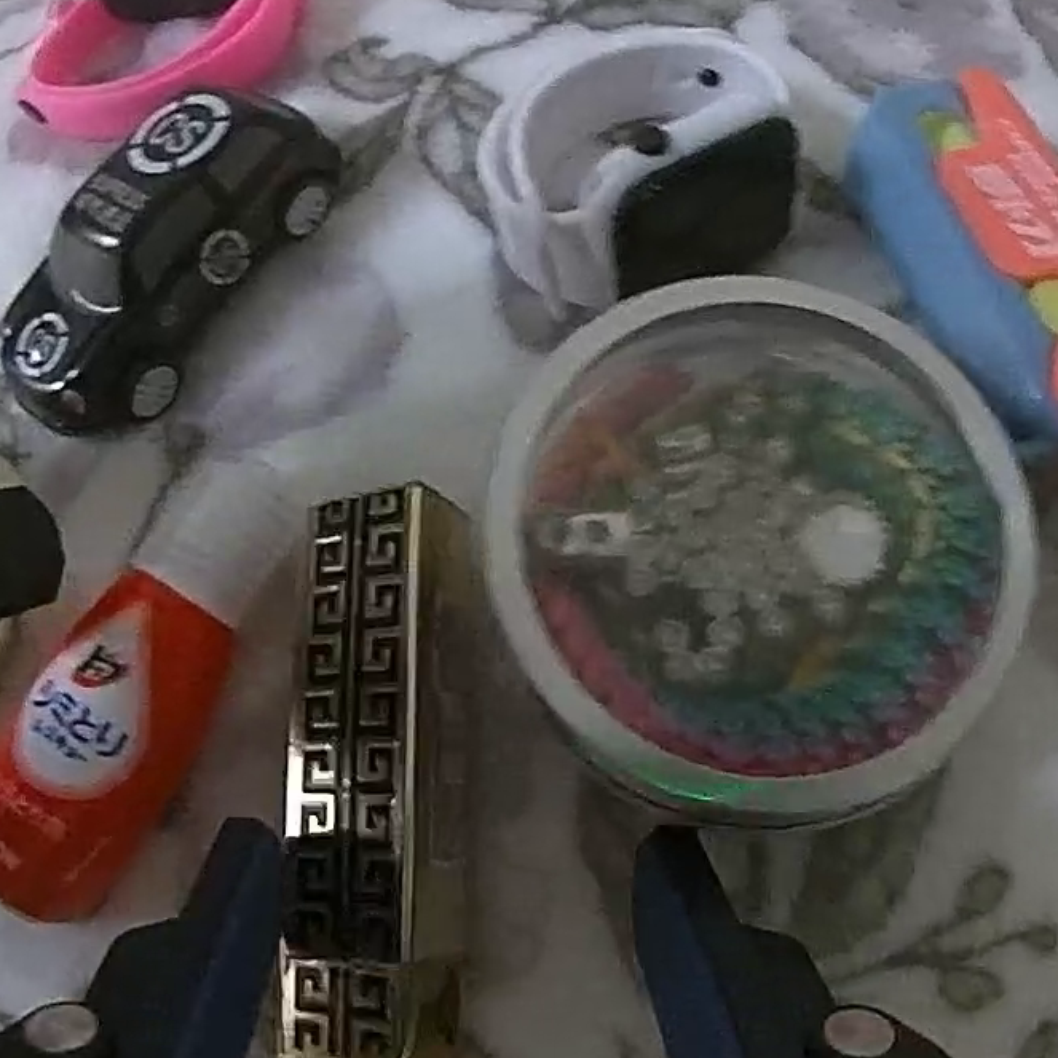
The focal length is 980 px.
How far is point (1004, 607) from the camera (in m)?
0.104
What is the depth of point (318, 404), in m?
0.162
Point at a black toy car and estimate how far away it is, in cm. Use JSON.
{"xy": [176, 262], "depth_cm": 15.4}
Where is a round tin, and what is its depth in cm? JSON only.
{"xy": [766, 581], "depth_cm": 11.2}
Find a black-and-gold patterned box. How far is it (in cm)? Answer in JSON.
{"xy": [371, 709], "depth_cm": 12.8}
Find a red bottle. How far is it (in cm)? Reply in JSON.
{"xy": [96, 725], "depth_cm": 13.0}
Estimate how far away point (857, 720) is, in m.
0.105
